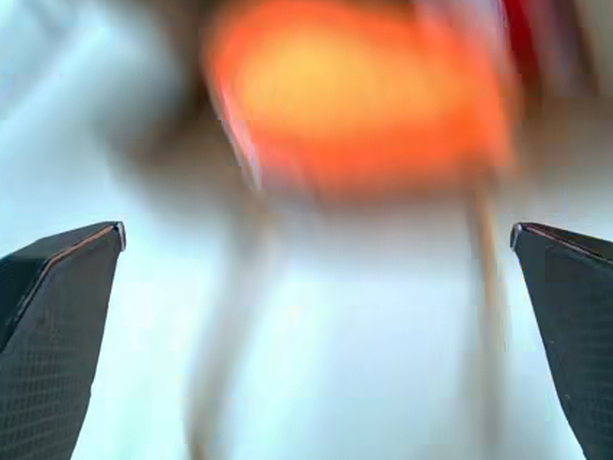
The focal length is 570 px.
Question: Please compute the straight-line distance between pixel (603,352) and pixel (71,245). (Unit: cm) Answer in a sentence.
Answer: Taking depth into account, pixel (603,352) and pixel (71,245) are 7cm apart.

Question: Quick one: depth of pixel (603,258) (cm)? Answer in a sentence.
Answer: In this image, the depth of pixel (603,258) is roughly 8cm.

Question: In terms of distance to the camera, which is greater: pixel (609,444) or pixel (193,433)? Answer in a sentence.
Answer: Comparing how far pixel (609,444) and pixel (193,433) are from the camera, the farther is pixel (193,433).

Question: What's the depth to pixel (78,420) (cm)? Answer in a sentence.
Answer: The range from the camera to pixel (78,420) is 8cm.

